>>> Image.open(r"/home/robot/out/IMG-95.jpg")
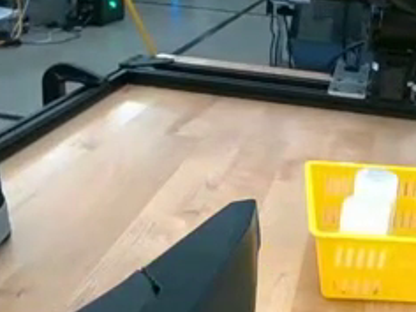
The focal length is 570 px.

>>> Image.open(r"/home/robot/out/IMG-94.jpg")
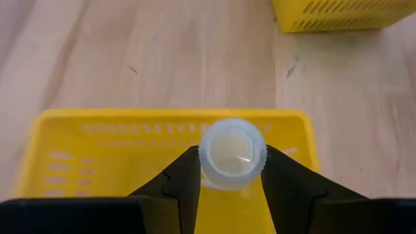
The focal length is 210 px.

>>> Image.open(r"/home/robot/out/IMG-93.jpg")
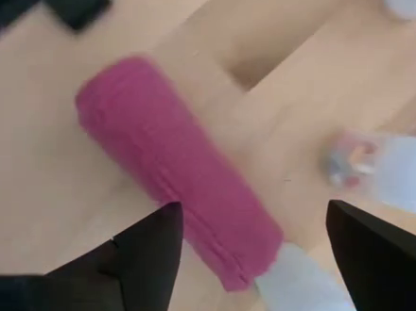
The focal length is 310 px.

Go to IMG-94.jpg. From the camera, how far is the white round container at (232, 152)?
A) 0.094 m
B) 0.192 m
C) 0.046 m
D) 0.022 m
A) 0.094 m
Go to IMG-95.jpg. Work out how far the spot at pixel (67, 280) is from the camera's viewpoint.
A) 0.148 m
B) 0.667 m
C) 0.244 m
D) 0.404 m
D) 0.404 m
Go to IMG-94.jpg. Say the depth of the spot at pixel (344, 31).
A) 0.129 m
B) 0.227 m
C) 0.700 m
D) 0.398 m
B) 0.227 m
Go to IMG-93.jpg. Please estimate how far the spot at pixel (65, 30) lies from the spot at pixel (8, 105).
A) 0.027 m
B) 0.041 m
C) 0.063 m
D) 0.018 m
B) 0.041 m
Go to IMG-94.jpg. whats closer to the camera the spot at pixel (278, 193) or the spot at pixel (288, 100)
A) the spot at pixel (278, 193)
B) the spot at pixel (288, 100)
A) the spot at pixel (278, 193)
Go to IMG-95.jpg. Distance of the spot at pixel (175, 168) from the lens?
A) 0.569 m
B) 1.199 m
A) 0.569 m
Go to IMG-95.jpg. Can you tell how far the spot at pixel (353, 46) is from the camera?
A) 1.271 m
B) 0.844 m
B) 0.844 m
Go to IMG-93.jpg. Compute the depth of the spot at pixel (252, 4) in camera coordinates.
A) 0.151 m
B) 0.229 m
A) 0.151 m
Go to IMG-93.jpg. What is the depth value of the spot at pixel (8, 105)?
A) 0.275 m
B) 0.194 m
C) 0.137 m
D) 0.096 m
C) 0.137 m
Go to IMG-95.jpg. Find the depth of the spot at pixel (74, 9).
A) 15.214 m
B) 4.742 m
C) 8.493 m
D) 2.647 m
B) 4.742 m
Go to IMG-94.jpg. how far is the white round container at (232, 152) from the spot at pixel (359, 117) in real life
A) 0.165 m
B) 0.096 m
A) 0.165 m
